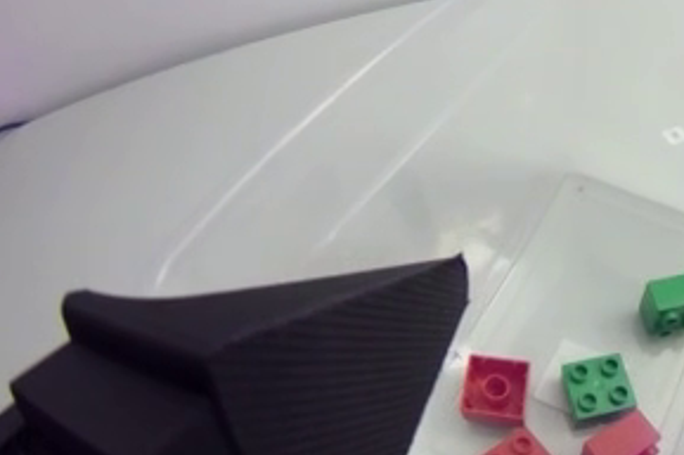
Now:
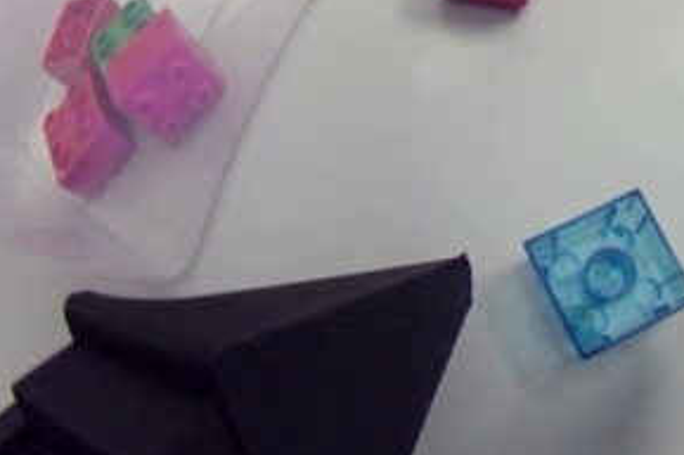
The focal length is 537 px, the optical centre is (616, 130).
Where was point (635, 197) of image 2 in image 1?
out of view
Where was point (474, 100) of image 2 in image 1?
out of view
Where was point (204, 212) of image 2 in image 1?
out of view
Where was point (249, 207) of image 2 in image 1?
out of view
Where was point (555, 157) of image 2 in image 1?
out of view
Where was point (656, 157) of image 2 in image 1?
out of view
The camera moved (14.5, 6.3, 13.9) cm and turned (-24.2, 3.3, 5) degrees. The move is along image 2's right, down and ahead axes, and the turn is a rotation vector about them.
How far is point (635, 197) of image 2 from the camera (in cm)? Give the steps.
Match in image 1: out of view, so can't triangulate
Depth ≈ 13.1 cm
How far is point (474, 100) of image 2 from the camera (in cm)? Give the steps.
Match in image 1: out of view, so can't triangulate
Depth ≈ 16.0 cm
